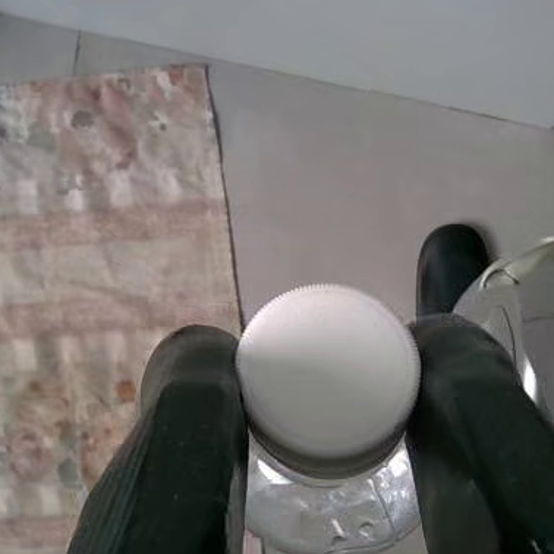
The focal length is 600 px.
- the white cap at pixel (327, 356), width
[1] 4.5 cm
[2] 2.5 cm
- 2
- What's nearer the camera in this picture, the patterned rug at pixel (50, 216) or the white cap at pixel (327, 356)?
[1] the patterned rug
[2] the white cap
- 2
